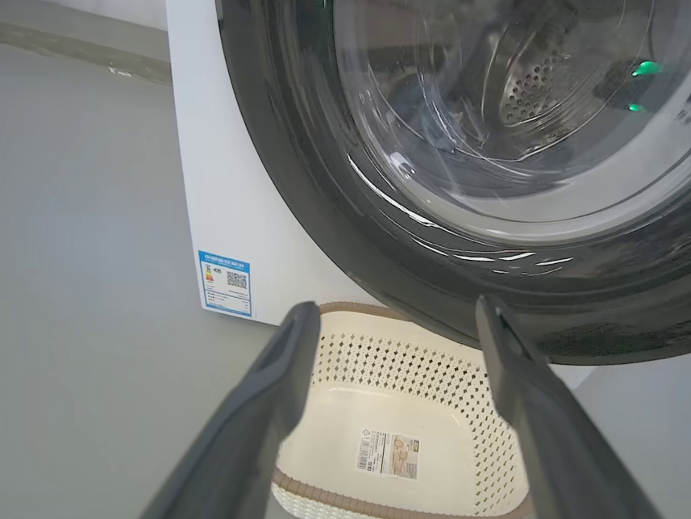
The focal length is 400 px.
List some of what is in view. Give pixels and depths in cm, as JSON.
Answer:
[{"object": "basket", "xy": [410, 361], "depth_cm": 50.8}]

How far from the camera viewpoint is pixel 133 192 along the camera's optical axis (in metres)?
0.736

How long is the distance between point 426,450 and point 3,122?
37.92 inches

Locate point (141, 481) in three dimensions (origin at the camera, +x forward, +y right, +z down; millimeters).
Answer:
(433, -203, 223)

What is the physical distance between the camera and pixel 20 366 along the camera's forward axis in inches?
19.86

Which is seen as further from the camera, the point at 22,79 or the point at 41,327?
the point at 22,79

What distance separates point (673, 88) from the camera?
0.292 meters

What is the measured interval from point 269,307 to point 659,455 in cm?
59.4

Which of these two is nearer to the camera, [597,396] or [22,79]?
[597,396]

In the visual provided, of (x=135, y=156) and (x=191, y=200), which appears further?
(x=135, y=156)

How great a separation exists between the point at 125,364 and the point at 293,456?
0.236 meters

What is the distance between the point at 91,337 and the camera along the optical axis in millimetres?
544

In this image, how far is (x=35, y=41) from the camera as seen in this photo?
97.6 cm

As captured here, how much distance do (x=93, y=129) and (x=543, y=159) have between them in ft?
2.838

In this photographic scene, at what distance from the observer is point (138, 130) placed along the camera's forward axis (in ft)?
2.847

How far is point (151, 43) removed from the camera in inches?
39.54

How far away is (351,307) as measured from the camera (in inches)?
18.68

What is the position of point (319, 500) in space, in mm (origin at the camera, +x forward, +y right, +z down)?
(319, -20, 187)
